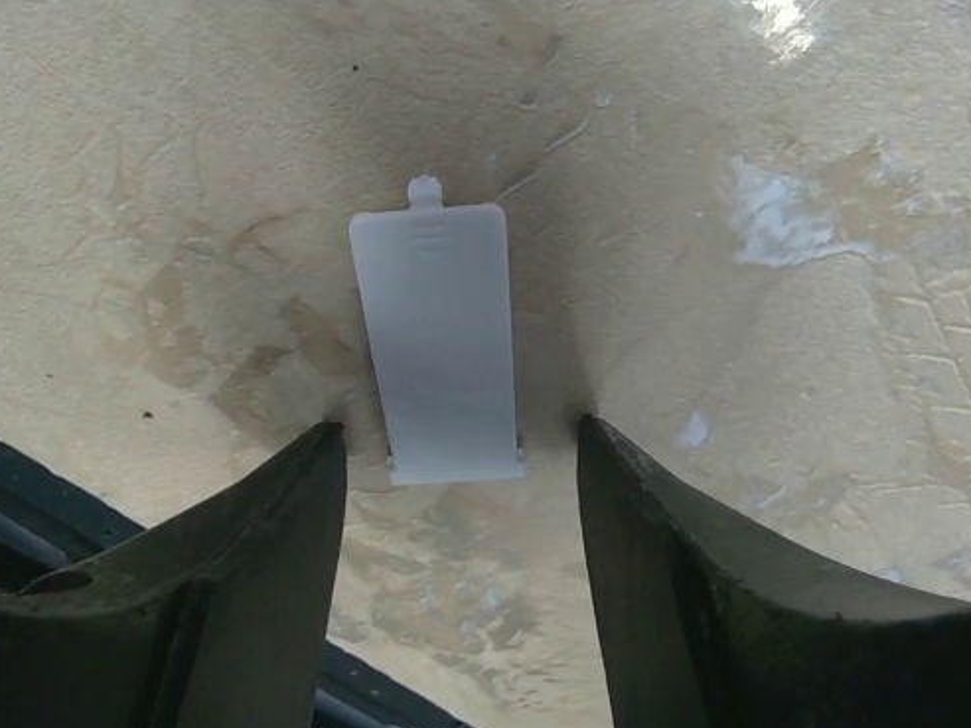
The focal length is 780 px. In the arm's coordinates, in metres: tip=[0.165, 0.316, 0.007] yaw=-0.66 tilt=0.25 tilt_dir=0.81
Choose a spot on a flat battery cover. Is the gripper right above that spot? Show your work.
Flat battery cover: at (437, 338)
Going straight down, the gripper lands at: (456, 432)
Offset right in the picture ≈ -0.004 m
Offset up in the picture ≈ 0.023 m
Picture right, in the arm's axes = (cos(yaw), sin(yaw)) = (cos(-0.66), sin(-0.66)) = (0.790, -0.613)
Picture up, in the arm's axes = (-sin(yaw), cos(yaw)) = (0.613, 0.790)
Move = offset right * picture right + offset up * picture up = -0.004 * (0.790, -0.613) + 0.023 * (0.613, 0.790) = (0.011, 0.021) m
New position = tip + move = (0.165, 0.316) + (0.011, 0.021) = (0.176, 0.337) m
Length of the move = sqrt(0.011^2 + 0.021^2) = 0.024 m
Lined up (within 0.02 m)? 0.024 >= 0.02, so no
